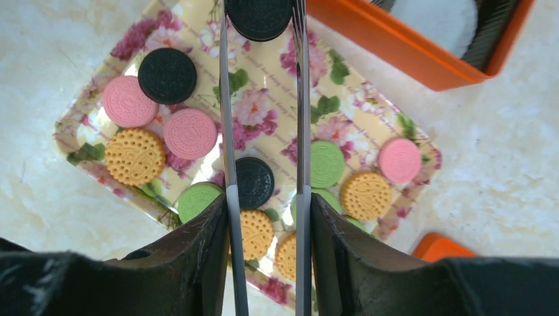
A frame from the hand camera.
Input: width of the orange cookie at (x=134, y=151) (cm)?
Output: approximately 4.8 cm
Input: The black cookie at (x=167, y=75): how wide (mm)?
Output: approximately 46 mm
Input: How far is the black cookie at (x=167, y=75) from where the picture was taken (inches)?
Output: approximately 9.2 in
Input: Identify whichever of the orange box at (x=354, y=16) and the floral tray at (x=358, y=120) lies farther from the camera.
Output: the floral tray
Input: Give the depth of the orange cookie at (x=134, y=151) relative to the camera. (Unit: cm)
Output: approximately 23.9 cm
